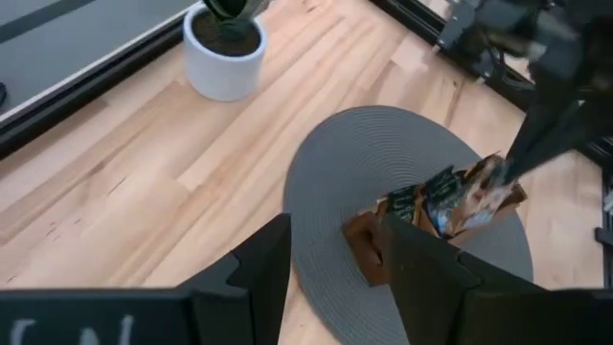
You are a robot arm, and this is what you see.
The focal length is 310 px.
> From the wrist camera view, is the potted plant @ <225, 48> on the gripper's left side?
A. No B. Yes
B.
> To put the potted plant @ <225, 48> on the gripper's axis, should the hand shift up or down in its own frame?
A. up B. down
A.
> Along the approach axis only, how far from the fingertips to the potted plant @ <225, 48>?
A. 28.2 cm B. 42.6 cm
A.
